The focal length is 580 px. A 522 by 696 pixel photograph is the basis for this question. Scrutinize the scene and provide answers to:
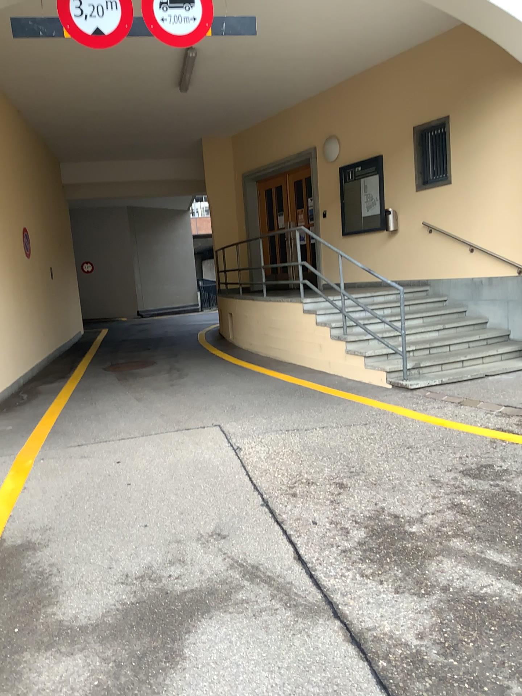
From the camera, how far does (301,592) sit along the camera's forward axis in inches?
106

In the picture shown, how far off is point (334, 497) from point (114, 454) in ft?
6.47

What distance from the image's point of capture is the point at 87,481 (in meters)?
4.19

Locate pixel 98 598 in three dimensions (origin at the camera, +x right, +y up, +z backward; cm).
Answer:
(-78, -124, -278)

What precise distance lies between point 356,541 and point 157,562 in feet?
3.48

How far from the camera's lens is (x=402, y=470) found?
158 inches

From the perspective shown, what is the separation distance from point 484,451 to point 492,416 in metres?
0.79

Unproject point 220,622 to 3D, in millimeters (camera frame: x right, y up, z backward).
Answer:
(-173, -1233, -2527)

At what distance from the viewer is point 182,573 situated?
2928 millimetres

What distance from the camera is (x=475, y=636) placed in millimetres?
2312

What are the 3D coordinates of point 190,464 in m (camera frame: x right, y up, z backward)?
(-0.53, -0.95, -4.40)

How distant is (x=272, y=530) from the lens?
10.8 ft

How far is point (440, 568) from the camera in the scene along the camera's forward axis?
9.18 ft

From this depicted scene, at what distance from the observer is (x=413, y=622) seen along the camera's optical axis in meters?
2.43

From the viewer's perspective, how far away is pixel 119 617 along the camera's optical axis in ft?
8.61
